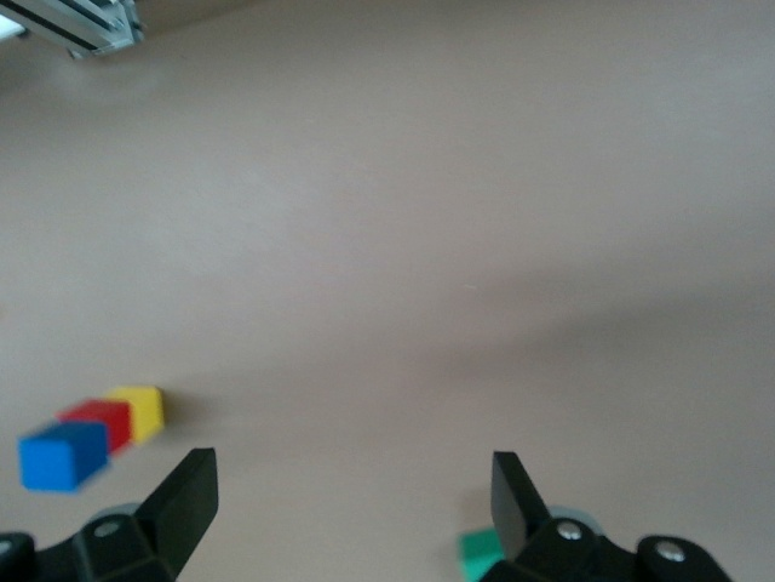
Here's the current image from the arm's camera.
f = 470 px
<question>Tell me the along-axis distance from the gripper's tips to the blue block at <61, 455>.</question>
<answer>approximately 24.1 cm</answer>
<question>Tell me the along-axis distance from the gripper's tips to the red block at <112, 412>.</question>
<answer>approximately 31.1 cm</answer>
<question>Would you say the red block at <112, 412> is left or right of the gripper?</question>
<answer>left</answer>
<question>Does the blue block at <61, 455> lie left or right of the jaws?</question>
<answer>left</answer>
